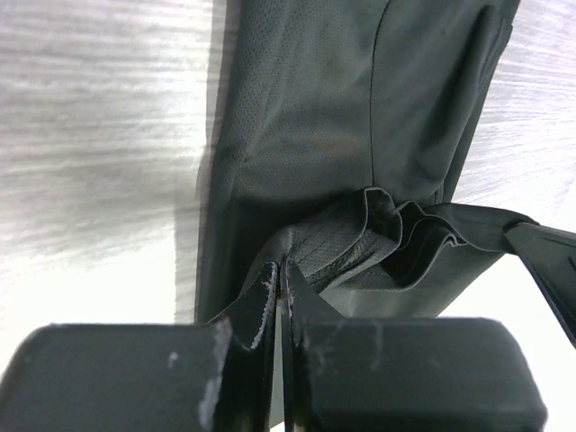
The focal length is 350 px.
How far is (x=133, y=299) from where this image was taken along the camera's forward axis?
0.161 meters

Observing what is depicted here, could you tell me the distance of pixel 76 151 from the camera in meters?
0.122

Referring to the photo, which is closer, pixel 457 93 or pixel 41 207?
pixel 41 207

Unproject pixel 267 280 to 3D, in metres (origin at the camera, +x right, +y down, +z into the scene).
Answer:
(-0.007, 0.020, 0.112)

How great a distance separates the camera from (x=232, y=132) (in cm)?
14.9

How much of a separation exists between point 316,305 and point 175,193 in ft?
0.288

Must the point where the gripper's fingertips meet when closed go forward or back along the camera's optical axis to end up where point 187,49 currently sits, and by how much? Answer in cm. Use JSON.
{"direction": "back", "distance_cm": 2.0}

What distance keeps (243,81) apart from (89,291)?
0.353ft

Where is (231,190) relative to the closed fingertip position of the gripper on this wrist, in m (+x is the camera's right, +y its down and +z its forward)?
(-0.023, -0.031, 0.012)

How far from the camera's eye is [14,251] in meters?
0.124

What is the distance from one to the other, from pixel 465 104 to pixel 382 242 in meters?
0.116

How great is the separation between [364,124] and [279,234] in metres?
0.081

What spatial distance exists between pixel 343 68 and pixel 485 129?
0.179 meters

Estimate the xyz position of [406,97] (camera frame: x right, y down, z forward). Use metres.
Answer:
(0.070, -0.072, 0.209)

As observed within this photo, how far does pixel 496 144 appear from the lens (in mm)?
311

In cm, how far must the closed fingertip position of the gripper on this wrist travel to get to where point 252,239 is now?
3.4

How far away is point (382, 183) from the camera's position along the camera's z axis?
226mm

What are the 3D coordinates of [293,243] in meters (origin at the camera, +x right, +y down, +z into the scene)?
(0.002, 0.012, 0.168)

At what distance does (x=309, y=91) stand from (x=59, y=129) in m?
0.103

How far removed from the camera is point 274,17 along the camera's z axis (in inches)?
5.40

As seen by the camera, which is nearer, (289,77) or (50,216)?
(50,216)

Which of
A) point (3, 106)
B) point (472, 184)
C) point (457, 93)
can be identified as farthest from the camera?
point (472, 184)

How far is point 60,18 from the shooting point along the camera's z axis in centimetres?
10.5

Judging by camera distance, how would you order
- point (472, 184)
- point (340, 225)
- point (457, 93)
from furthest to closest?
point (472, 184), point (457, 93), point (340, 225)

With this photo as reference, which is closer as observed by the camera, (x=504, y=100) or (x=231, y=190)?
(x=231, y=190)

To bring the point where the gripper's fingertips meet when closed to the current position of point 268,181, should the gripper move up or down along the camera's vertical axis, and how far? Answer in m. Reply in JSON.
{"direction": "up", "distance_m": 0.036}

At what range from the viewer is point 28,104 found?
109 mm
